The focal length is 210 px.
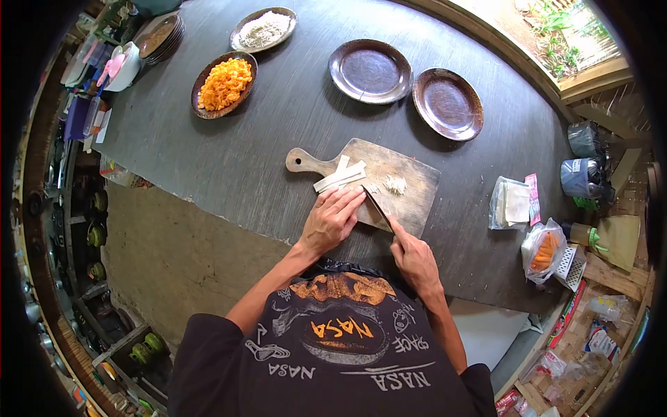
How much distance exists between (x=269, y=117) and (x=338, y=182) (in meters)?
0.218

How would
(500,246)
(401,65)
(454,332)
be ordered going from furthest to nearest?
1. (500,246)
2. (401,65)
3. (454,332)

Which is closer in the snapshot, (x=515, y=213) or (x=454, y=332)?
(x=454, y=332)

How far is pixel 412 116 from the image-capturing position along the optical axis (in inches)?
16.59

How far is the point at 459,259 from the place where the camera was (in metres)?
0.463

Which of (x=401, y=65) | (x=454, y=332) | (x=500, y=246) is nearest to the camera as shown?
(x=454, y=332)

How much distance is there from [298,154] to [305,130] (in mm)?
57

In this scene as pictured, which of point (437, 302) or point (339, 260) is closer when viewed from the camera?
point (437, 302)

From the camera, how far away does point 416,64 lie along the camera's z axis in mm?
403

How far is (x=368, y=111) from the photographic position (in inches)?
16.52

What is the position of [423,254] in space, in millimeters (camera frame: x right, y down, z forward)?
(164, 72, 373)

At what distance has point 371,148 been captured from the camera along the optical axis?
1.361ft

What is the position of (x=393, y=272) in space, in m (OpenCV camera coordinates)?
(0.123, 0.121, 0.442)

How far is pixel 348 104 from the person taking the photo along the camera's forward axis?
0.417 m

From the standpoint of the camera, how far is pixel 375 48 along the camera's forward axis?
385mm

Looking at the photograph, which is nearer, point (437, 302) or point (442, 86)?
point (437, 302)

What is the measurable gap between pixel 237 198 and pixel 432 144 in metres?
0.454

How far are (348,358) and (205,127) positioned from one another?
1.808 ft

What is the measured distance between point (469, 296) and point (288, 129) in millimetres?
626

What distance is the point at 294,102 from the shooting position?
0.419 m

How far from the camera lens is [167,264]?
1.505m

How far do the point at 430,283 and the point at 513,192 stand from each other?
34.7 centimetres

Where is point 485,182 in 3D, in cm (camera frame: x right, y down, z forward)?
(38.0, -8.7, 44.2)
